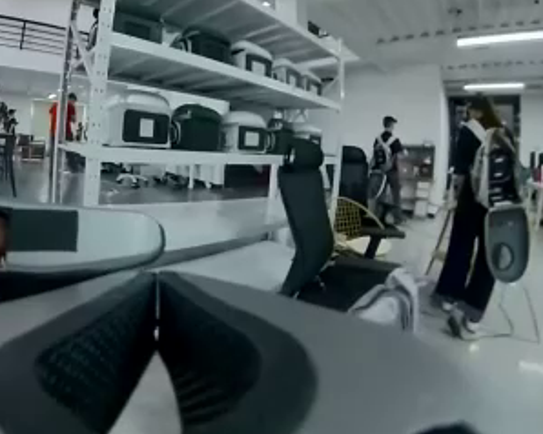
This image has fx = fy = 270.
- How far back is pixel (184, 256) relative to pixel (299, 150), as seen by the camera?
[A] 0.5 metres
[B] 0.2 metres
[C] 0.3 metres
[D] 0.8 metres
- [D]
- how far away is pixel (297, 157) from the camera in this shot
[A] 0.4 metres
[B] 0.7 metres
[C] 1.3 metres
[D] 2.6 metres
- [C]
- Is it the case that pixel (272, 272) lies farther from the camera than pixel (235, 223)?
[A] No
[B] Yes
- [B]
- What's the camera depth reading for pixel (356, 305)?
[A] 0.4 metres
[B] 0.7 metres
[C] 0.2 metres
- [B]
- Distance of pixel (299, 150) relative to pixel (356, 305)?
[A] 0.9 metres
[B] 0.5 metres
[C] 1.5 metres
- [A]
